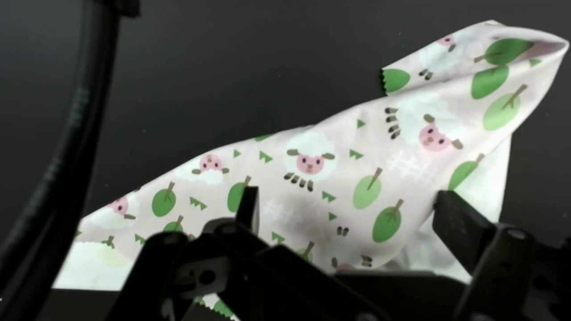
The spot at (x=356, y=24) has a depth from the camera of eighteen centimetres.
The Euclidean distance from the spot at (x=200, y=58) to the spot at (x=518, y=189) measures twenty centimetres.
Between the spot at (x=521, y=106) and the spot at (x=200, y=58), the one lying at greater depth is the spot at (x=200, y=58).
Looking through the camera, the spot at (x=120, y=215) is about twenty centimetres away.
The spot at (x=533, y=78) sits sixteen centimetres from the camera.
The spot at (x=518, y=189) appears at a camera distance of nineteen centimetres.
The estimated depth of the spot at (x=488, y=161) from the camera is eighteen centimetres.
